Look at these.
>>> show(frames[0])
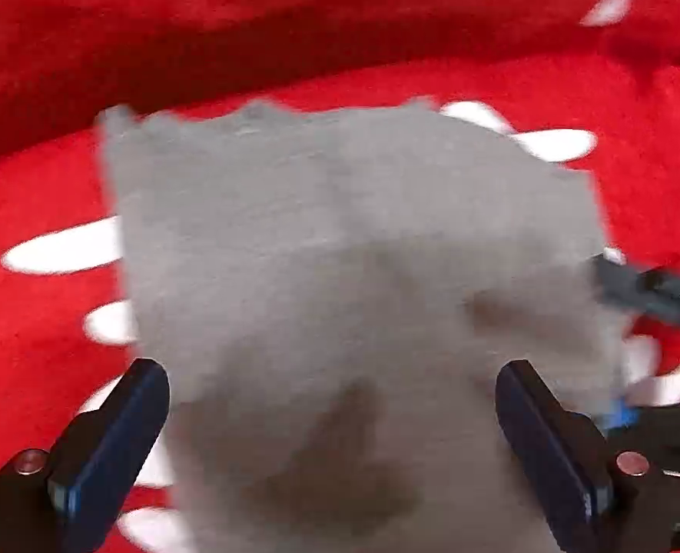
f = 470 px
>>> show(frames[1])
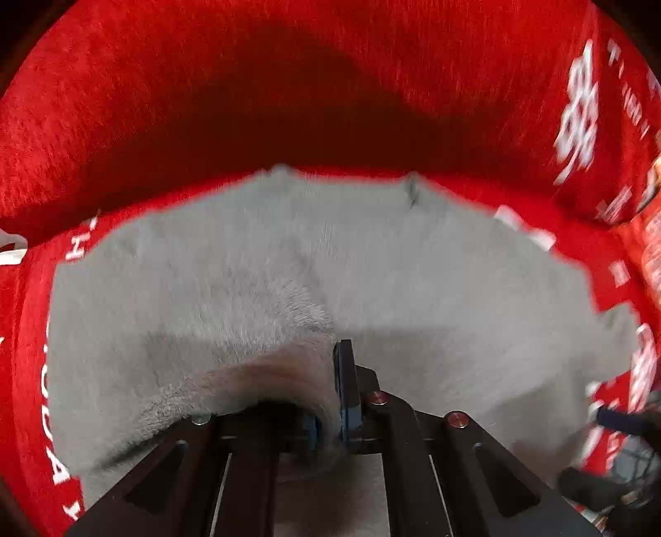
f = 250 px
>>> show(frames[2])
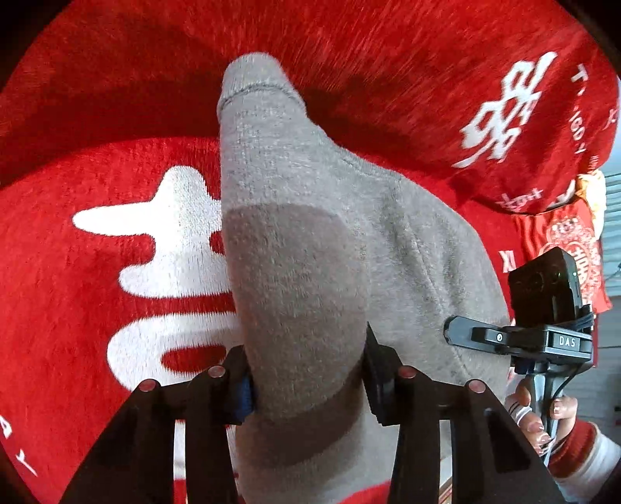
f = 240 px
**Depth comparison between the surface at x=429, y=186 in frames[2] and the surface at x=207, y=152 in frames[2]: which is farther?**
surface at x=429, y=186 in frames[2]

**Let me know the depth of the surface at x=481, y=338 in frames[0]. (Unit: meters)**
0.230

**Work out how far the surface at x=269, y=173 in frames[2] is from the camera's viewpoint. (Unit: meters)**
0.084

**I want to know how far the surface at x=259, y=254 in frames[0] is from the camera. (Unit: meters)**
0.225

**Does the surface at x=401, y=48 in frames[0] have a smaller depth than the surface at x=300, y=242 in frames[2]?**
No.

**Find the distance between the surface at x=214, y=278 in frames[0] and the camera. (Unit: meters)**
0.220

